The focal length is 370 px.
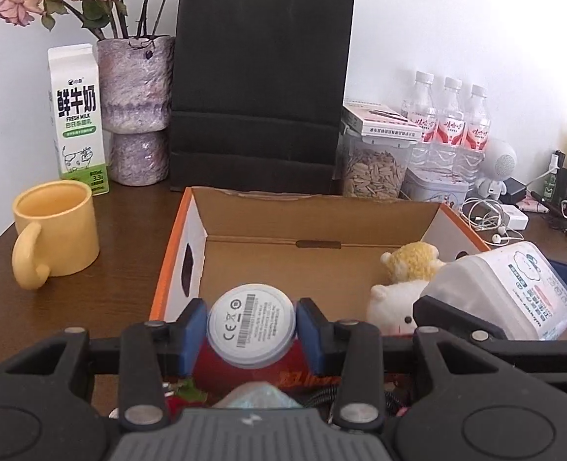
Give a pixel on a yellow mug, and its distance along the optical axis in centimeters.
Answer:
(55, 240), 32.4 centimeters

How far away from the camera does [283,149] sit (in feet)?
1.791

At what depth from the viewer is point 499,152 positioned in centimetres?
61.6

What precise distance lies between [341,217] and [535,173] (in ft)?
1.918

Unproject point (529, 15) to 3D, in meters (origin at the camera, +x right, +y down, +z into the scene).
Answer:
(0.520, -0.428, 0.532)

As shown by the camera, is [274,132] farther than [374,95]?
No

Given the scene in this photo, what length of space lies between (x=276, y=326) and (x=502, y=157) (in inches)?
26.07

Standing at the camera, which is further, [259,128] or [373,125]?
[259,128]

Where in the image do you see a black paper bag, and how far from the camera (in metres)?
(262,89), 0.504 metres

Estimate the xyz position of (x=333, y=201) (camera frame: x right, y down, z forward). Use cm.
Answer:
(6.1, -3.5, 44.0)

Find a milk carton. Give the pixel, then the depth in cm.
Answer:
(77, 118), 44.7 cm

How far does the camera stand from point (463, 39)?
1.853 ft

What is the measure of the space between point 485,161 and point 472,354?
0.676 m

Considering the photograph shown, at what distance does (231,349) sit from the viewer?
0.454ft

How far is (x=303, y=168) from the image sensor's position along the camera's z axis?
559mm

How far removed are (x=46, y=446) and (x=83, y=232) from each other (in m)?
0.355

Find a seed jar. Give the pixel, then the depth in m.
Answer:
(375,168), 0.560 m

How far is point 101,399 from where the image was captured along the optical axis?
23.5 centimetres

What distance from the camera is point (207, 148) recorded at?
542 millimetres

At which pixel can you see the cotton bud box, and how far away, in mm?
(510, 287), 145 mm

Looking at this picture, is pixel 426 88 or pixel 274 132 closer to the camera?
pixel 274 132

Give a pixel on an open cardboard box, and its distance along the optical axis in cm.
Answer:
[318, 216], 44.9 cm

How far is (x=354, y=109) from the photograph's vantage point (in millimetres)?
542
